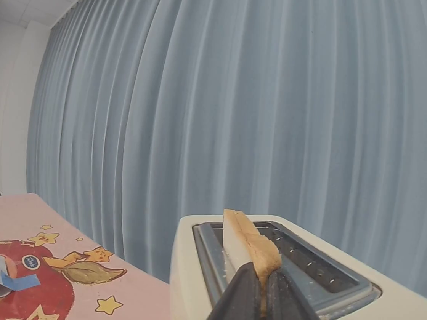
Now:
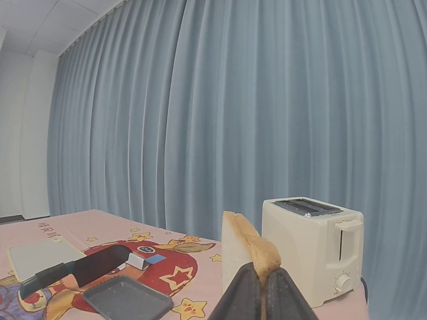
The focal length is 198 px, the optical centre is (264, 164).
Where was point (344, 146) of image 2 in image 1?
[351, 137]
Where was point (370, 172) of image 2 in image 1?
[384, 175]
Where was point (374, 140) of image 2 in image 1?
[392, 132]
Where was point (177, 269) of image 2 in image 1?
[37, 312]
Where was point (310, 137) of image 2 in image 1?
[305, 122]
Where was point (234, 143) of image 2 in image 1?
[204, 125]
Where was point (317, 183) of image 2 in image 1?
[310, 186]
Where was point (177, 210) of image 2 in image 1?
[135, 204]
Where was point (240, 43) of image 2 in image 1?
[227, 4]
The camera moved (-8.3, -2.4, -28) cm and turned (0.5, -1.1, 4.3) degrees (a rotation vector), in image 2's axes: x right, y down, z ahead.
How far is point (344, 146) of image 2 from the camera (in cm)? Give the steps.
In image 1: (351, 137)
Lens distortion: too large to triangulate
Depth by eye ≈ 96.9 cm
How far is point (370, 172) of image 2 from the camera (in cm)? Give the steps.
In image 1: (384, 175)
Lens distortion: too large to triangulate
Depth by eye ≈ 89.3 cm
